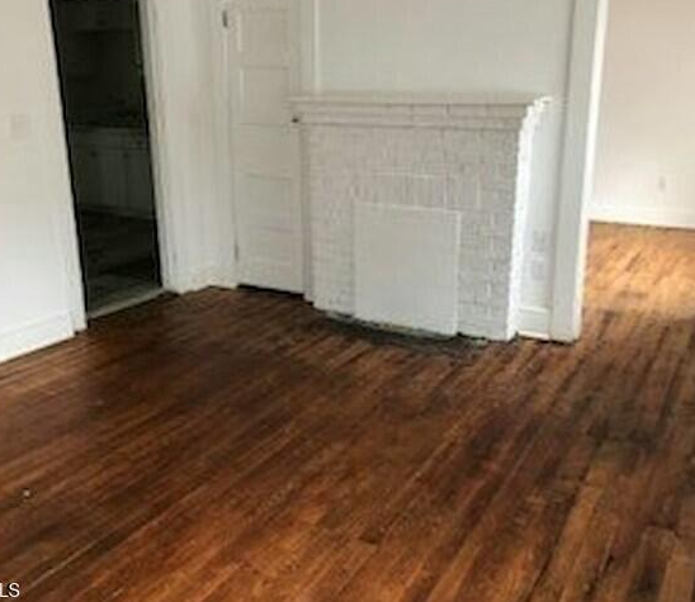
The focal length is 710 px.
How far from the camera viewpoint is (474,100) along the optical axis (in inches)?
147

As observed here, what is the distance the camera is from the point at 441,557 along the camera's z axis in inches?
88.4

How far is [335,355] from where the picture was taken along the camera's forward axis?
3901 mm

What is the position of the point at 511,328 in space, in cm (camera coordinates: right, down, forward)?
(94, 16, 405)

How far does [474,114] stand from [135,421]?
2.28 metres

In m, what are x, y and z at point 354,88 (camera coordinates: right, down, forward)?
(0.04, -1.31, 4.31)

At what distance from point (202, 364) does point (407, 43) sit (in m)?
2.17

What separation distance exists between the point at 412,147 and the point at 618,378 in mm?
1654

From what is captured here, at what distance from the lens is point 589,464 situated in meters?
2.77

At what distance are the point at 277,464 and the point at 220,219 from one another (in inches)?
107

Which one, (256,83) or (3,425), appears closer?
(3,425)

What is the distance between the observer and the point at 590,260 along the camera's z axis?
573 cm

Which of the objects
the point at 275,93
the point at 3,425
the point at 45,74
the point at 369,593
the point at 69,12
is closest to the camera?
the point at 369,593

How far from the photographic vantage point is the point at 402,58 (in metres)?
4.10

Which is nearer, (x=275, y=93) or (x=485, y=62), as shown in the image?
(x=485, y=62)

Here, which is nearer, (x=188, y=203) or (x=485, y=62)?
(x=485, y=62)

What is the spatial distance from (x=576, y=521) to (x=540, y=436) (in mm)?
604

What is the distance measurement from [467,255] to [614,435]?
1.36 metres

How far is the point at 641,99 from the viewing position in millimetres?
6718

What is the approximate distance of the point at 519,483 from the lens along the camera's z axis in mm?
2647

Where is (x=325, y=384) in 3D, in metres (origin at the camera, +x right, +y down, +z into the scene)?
(-0.11, 0.42, 3.52)

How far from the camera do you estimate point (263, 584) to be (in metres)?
2.13

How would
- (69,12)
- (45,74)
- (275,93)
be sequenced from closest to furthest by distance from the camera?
1. (45,74)
2. (275,93)
3. (69,12)
